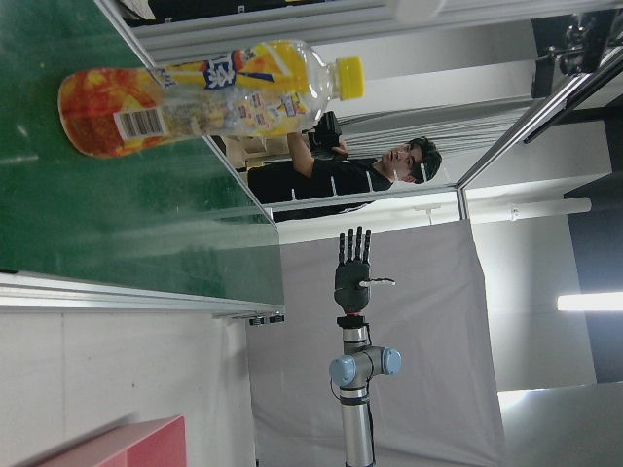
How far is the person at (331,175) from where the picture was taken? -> Close to 1.97 metres.
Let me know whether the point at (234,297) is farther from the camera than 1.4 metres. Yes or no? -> No.
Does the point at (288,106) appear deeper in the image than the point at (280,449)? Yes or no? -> No.
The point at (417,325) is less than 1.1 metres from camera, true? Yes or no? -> No.
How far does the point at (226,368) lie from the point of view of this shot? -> 1.43 metres or so.
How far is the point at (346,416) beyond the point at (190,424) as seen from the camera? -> 0.18 metres farther.
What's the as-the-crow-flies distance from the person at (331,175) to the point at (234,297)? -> ~1.25 metres
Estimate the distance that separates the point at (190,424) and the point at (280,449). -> Roughly 0.78 metres in a straight line.
